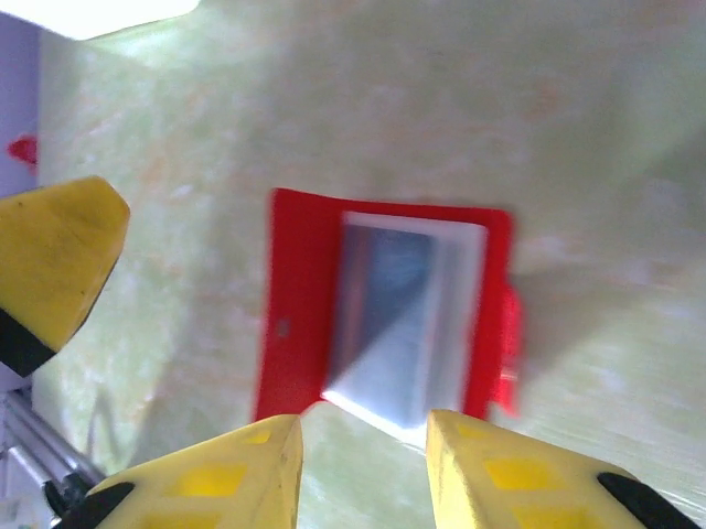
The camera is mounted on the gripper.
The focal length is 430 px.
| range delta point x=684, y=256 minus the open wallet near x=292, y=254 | -49 millimeters |
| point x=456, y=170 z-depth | 189 millimeters |
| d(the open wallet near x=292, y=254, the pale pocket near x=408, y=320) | 60 millimeters |
